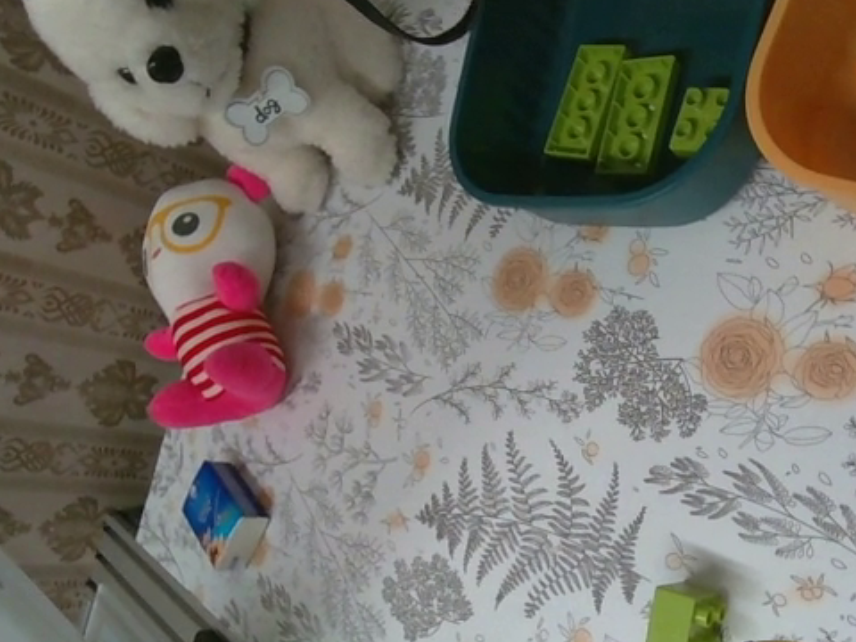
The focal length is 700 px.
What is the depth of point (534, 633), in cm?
38.3
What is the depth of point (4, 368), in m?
0.594
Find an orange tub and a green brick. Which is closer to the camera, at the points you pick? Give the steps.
Orange tub: at (805, 109), depth ≈ 29.7 cm
Green brick: at (578, 122), depth ≈ 39.2 cm
Compare the depths: 29.7 < 39.2
Closer to the camera: orange tub
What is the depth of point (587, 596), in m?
0.366
